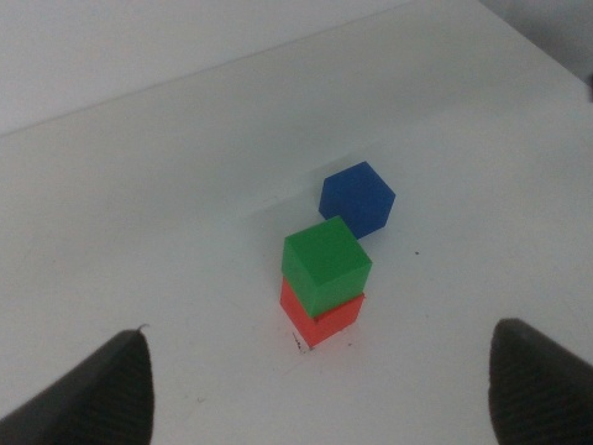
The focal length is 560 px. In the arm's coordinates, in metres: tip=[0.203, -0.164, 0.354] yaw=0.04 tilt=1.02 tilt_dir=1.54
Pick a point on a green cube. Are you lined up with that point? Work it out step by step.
Green cube: pixel (326, 258)
Going straight down, the gripper lands: below the picture
Error right in the picture ≈ 0.036 m
Error up in the picture ≈ 0.179 m
Picture right, in the arm's axes = (cos(yaw), sin(yaw)) = (cos(0.04), sin(0.04)) = (0.999, 0.040)
Picture up, in the arm's axes = (-sin(yaw), cos(yaw)) = (-0.040, 0.999)
Move = error right × picture right + error up × picture up = 0.036 × (0.999, 0.040) + 0.179 × (-0.040, 0.999) = (0.029, 0.180) m
New position = tip + move = (0.203, -0.164) + (0.029, 0.180) = (0.232, 0.016) m
Length of the move = √(0.029² + 0.180²) = 0.182 m
Lined up (within 0.02 m)? 0.182 ≥ 0.02, so no
